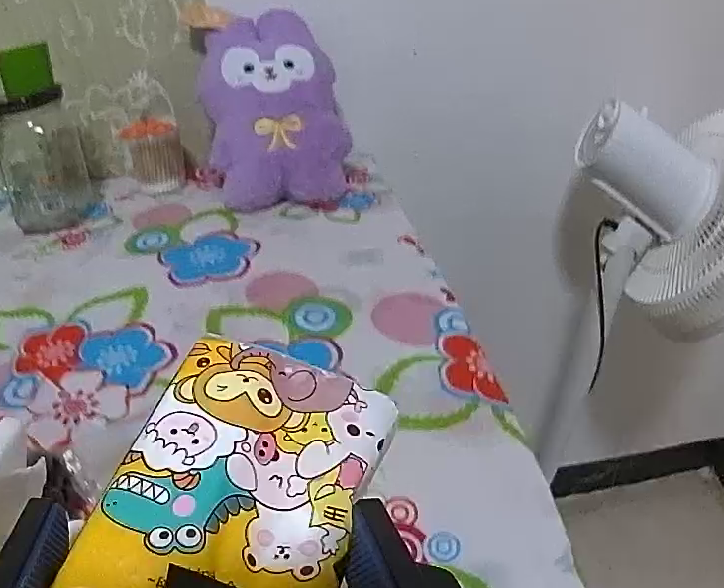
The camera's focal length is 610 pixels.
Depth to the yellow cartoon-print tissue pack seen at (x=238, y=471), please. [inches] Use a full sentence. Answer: The z-distance from the camera to the yellow cartoon-print tissue pack seen at (x=238, y=471) is 4.4 inches.
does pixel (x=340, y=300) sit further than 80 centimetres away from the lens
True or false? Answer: false
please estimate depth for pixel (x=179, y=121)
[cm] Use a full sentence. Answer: The z-distance from the camera to pixel (x=179, y=121) is 65.7 centimetres.
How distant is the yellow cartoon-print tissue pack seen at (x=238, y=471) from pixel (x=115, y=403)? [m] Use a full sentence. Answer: Pixel (x=115, y=403) and the yellow cartoon-print tissue pack seen at (x=238, y=471) sit about 0.254 metres from each other.
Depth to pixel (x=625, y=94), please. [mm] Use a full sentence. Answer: The camera is separated from pixel (x=625, y=94) by 744 millimetres.
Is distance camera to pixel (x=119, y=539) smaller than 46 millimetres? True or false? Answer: false
